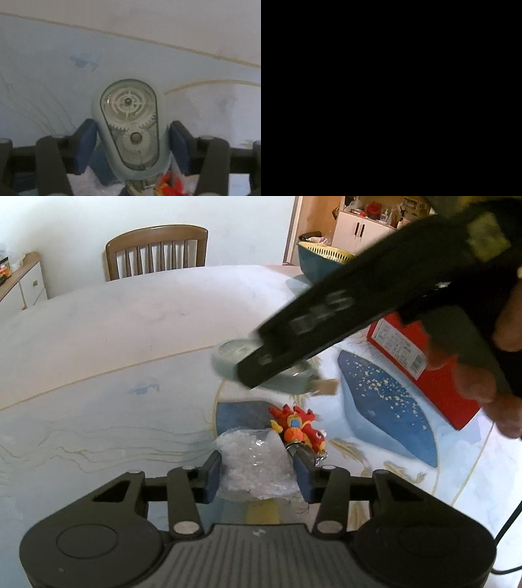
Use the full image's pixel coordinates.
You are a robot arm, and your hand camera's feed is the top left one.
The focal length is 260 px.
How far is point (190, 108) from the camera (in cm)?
22.1
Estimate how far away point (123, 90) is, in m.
0.14
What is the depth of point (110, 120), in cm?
13.4
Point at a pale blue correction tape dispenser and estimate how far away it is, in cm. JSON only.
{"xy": [130, 123], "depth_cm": 13.2}
